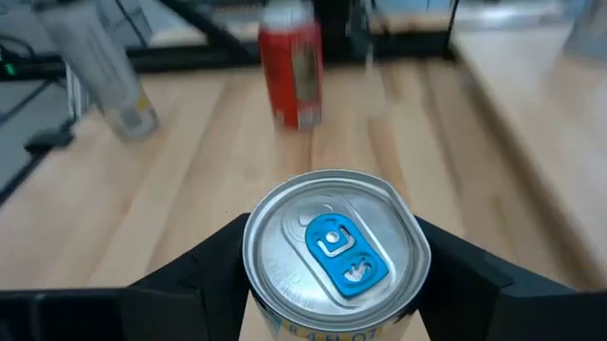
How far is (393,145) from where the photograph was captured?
1.123 ft

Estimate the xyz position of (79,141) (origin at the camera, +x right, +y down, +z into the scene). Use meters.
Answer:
(-0.292, -0.041, 0.400)

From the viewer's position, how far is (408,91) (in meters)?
0.410

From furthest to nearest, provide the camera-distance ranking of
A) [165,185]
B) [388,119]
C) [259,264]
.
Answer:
[388,119] → [165,185] → [259,264]

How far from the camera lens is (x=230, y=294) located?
7.6 centimetres

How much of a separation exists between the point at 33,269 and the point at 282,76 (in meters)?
0.291

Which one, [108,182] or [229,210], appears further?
[108,182]

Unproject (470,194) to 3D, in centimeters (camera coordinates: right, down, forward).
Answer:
(15.7, 2.0, 28.7)

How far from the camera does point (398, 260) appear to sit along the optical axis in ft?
0.267

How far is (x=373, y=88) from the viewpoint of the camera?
42.1 centimetres

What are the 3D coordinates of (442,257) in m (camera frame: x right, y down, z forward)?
(0.035, 0.021, 0.076)

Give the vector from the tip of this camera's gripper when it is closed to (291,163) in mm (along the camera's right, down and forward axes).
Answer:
(-23, -29, 228)

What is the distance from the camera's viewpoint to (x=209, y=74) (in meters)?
0.493

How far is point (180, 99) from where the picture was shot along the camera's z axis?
1.466 ft

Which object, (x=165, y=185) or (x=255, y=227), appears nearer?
(x=255, y=227)

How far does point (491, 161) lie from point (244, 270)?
1.024ft

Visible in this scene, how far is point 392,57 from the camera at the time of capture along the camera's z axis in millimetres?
465

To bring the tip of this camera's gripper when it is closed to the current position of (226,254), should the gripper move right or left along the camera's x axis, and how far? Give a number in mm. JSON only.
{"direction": "left", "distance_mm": 29}

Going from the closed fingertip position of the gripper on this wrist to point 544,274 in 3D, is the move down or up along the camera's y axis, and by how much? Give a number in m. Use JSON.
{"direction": "down", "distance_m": 0.058}

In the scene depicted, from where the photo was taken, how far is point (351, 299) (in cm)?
7.4

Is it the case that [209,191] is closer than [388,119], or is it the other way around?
[209,191]

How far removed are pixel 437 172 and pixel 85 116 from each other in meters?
0.476

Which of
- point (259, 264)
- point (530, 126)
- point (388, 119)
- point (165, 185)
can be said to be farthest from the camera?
point (388, 119)

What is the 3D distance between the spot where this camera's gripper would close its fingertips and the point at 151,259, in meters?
0.224

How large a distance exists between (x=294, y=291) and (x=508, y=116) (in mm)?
302

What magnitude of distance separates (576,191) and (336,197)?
0.761 ft

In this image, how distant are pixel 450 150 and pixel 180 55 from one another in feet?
1.447
